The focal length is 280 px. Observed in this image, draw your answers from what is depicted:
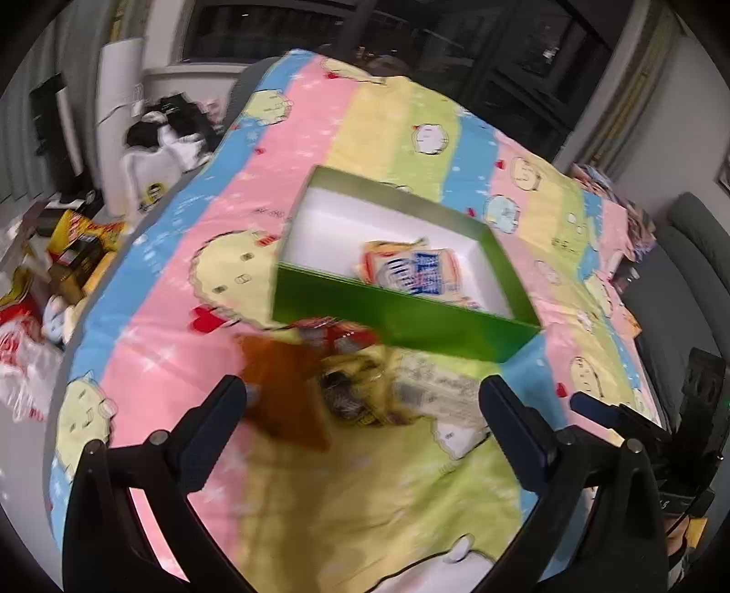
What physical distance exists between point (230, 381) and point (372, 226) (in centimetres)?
32.8

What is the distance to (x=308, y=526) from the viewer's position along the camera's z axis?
0.136m

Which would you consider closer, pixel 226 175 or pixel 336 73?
pixel 226 175

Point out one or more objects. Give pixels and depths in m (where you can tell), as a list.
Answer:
- green box [402, 319]: 0.232 m
- brown packet [283, 388]: 0.159 m
- grey sofa [685, 273]
- blue-and-white snack packet [415, 273]: 0.251 m
- pale labelled packet [434, 388]: 0.233 m
- bed [175, 304]: 0.197 m

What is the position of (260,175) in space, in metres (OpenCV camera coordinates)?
(-0.161, -0.186, 0.374)

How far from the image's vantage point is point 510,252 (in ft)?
1.684

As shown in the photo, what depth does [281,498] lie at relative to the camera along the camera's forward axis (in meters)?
0.145

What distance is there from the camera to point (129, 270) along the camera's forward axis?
0.634 feet

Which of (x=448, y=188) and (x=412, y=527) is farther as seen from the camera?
(x=448, y=188)

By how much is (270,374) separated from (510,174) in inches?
26.36

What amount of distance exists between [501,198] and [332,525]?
67.1 centimetres

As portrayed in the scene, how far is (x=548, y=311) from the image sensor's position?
41.7cm

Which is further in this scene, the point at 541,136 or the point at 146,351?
the point at 541,136

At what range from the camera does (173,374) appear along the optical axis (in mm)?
161

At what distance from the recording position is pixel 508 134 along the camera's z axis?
1.171 meters

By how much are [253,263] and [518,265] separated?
18.52 inches

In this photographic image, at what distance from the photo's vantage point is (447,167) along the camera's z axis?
1.729 feet

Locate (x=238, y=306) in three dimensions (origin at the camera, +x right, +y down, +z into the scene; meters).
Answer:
(-0.111, 0.007, 0.225)
